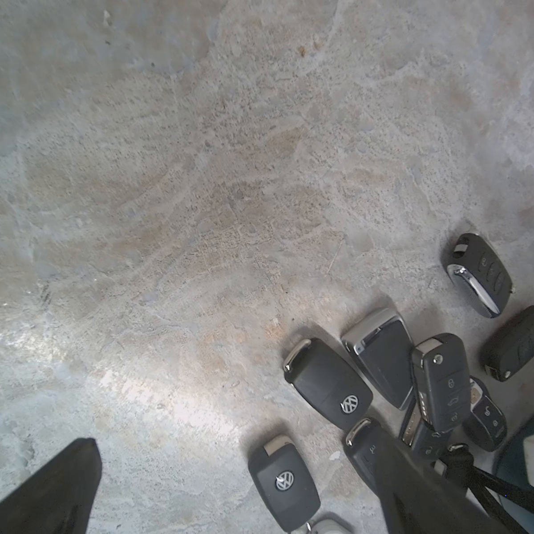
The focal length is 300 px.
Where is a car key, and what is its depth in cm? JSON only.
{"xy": [327, 382], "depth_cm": 17.9}
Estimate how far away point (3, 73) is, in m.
0.116
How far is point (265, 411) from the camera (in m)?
0.188
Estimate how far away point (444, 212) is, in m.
0.201
